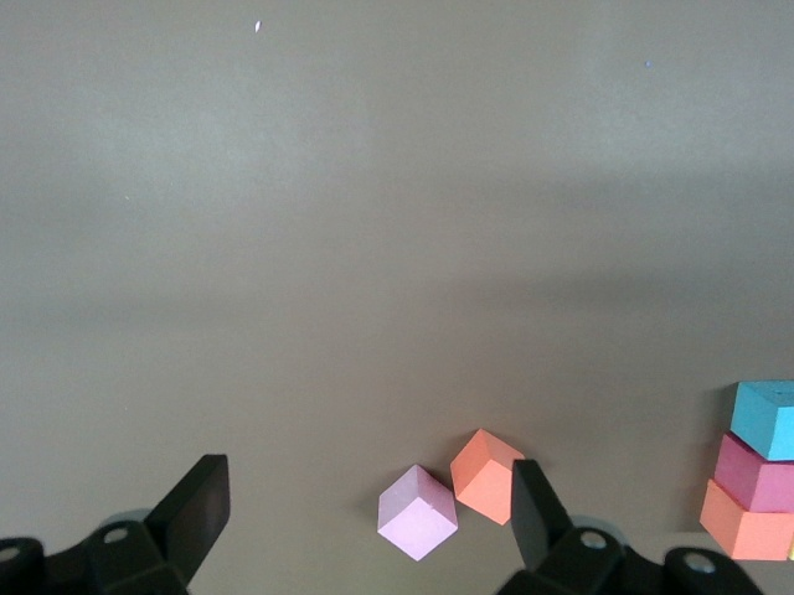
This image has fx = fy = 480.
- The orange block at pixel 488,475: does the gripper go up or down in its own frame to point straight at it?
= down
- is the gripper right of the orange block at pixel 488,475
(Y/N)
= N
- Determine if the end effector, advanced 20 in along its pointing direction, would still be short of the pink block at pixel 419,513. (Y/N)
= N
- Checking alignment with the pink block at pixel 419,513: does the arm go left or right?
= right
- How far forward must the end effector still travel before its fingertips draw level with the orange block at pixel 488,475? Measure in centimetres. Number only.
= 31.6
